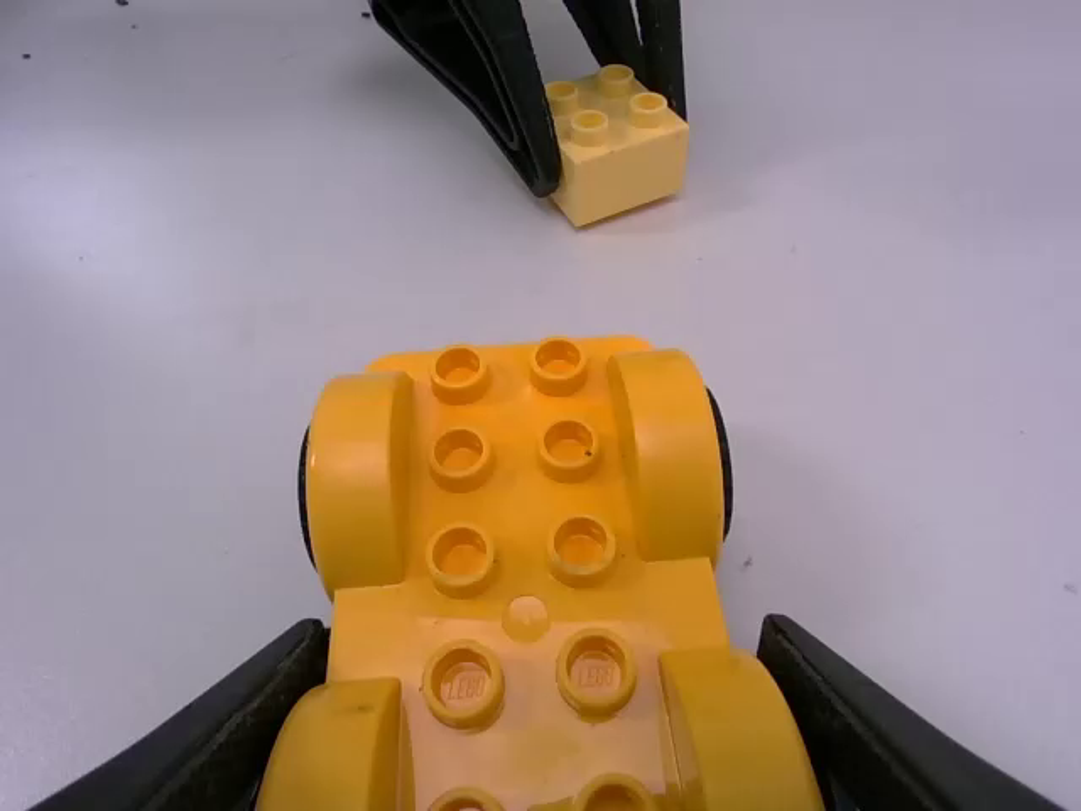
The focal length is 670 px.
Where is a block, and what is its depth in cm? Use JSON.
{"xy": [620, 136], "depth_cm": 16.2}
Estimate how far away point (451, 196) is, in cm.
18.4
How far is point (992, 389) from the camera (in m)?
0.137
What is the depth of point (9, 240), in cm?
18.3
